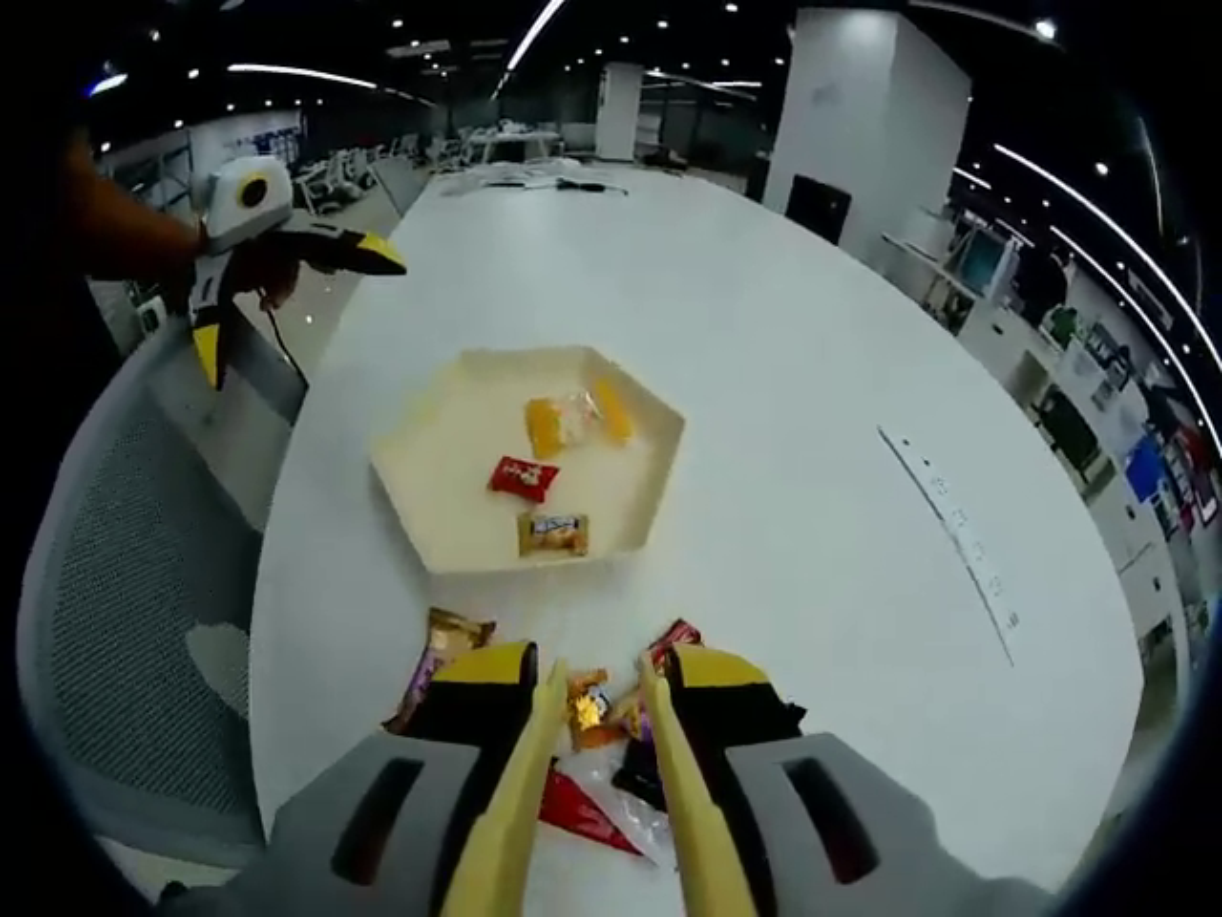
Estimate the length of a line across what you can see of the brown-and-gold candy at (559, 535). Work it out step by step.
Real span ≈ 4.3 cm
Edges: (518, 535), (589, 535)
Span in the image = 589 - 518 = 71 px
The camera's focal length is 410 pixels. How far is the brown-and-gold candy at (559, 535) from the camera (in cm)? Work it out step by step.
Distance from the camera = focal length × real span / span in the image = 410 × 4.3 / 71 = 24.8 cm
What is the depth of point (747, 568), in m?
0.247
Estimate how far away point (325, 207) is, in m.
3.609
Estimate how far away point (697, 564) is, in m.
0.246
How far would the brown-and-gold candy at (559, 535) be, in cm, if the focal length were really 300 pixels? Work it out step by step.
Distance from the camera = focal length × real span / span in the image = 300 × 4.3 / 71 = 18.2 cm
